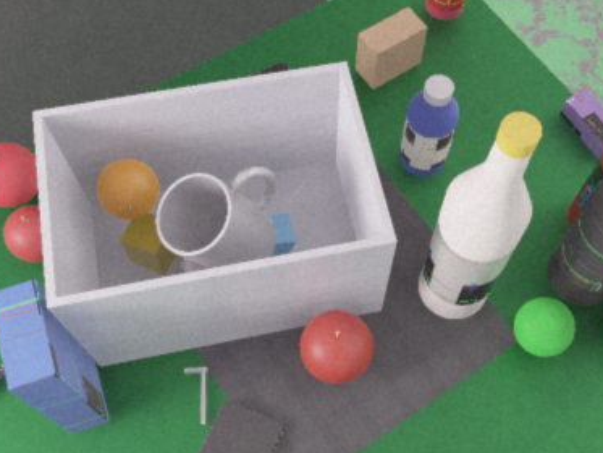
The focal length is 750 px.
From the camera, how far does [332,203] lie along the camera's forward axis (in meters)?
0.862

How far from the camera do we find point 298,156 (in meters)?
0.863

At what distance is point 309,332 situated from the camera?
73.4 centimetres

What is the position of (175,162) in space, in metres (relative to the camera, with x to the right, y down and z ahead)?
(-0.135, -0.068, 0.827)

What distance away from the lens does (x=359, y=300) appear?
76.2 cm

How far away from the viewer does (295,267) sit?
659 mm

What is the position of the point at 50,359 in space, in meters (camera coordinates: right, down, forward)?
(-0.201, 0.108, 0.611)

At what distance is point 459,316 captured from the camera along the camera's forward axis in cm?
79.1

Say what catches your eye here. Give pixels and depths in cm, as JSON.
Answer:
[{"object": "bottle", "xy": [429, 127], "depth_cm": 79.9}, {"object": "mug", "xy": [206, 214], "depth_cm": 77.5}]

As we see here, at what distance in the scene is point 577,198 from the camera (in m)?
0.823

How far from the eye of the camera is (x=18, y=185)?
0.828 metres
